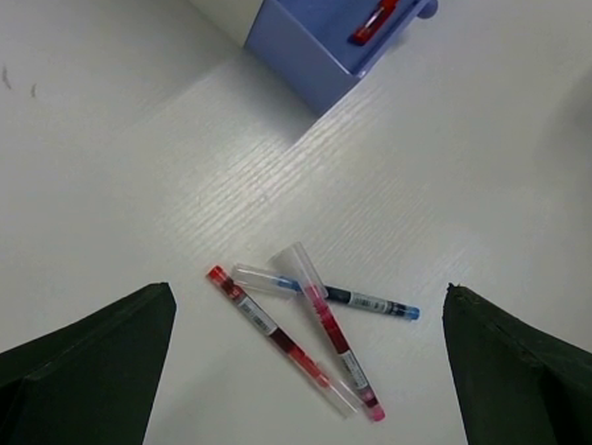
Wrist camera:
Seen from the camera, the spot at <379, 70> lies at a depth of 40.6 centimeters.
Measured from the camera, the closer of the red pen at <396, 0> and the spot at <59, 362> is the spot at <59, 362>.
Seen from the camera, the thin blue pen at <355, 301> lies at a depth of 36.7 centimeters.
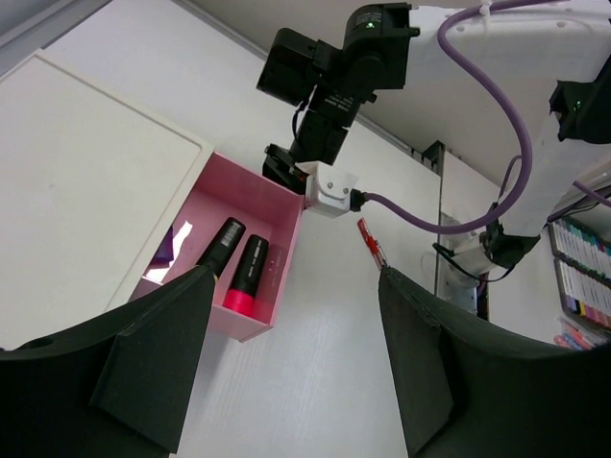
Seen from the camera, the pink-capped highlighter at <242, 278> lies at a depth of 38.8 centimeters.
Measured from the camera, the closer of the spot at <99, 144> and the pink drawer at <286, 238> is the spot at <99, 144>.
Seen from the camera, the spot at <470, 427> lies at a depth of 6.8 centimeters.
